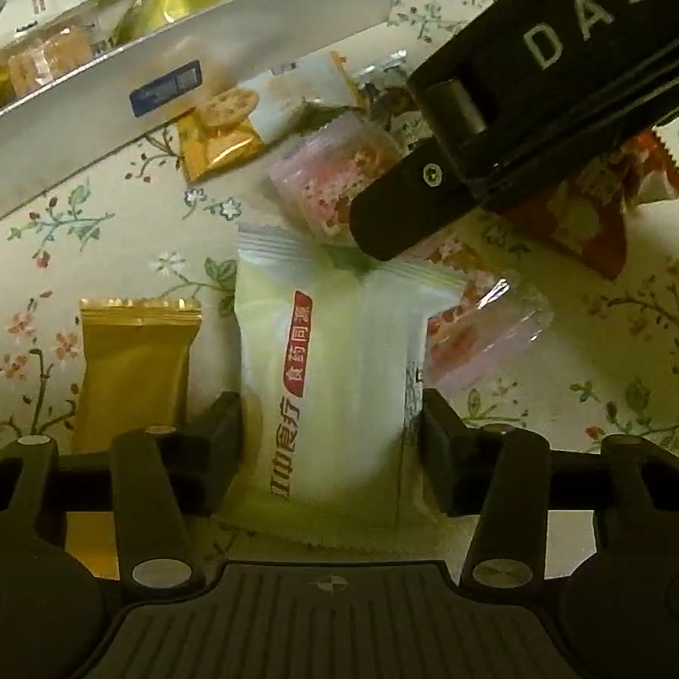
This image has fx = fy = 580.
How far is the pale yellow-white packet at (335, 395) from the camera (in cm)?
14.9
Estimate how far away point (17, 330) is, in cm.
18.1
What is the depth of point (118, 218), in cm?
20.9
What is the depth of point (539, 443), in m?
0.093
